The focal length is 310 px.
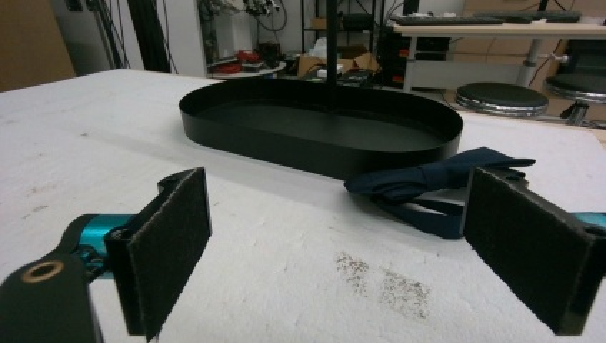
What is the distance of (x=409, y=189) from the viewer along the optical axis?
196 mm

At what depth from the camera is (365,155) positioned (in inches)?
9.06

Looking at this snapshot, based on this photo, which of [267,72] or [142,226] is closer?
[142,226]

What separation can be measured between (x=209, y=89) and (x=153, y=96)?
128mm

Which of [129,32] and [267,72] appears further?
[267,72]

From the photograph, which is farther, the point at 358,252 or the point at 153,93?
the point at 153,93

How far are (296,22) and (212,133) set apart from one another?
3.19m

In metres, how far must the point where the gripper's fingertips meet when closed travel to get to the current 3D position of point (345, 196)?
0.12

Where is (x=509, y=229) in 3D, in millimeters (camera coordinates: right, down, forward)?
(54, 15, 80)

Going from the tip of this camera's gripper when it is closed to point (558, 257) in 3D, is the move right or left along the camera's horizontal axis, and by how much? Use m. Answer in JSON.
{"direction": "right", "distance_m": 0.045}

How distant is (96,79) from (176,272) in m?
0.64

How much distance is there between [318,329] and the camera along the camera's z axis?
13.8 centimetres

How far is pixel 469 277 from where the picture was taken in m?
0.16

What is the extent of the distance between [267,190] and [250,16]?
3.31 metres

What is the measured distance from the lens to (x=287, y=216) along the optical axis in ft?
0.69

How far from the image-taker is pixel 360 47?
106.43 inches

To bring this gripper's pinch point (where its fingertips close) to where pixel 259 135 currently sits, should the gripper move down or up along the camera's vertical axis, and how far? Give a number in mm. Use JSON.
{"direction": "up", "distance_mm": 37}

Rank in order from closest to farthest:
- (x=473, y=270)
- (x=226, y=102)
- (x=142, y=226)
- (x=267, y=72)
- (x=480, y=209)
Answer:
(x=142, y=226) < (x=480, y=209) < (x=473, y=270) < (x=226, y=102) < (x=267, y=72)

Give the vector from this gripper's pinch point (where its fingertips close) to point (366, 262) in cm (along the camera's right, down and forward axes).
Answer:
(2.7, 4.4, 6.0)

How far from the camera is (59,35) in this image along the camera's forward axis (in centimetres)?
158.6

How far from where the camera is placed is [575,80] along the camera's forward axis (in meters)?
1.26

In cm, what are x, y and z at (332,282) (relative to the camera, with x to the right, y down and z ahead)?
(1.5, 5.8, 16.1)

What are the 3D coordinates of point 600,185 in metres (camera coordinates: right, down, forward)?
(0.230, 0.011, 0.238)

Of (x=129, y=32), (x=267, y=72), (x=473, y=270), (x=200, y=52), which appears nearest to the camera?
(x=473, y=270)

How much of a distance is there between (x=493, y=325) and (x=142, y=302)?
147mm

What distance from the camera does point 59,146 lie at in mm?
315

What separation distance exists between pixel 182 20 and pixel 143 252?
8.281 ft
